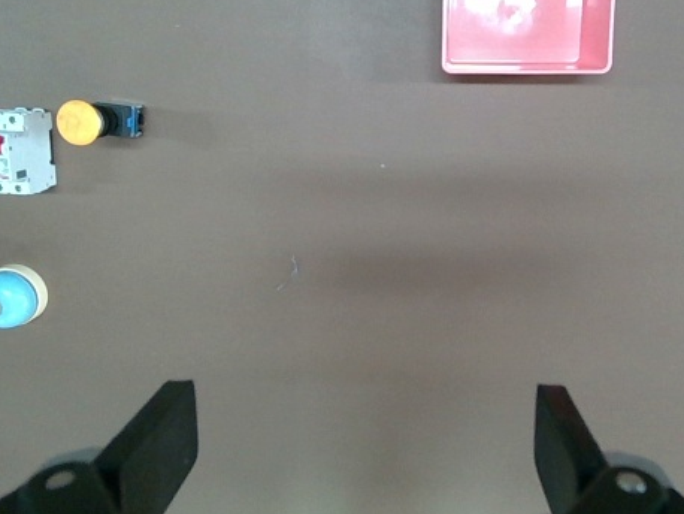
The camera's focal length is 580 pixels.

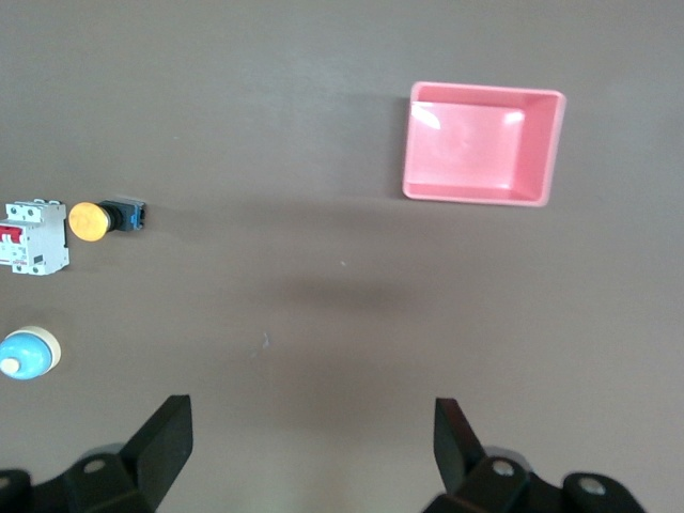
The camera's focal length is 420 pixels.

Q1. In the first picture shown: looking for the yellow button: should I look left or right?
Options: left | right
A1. left

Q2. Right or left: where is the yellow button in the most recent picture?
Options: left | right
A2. left

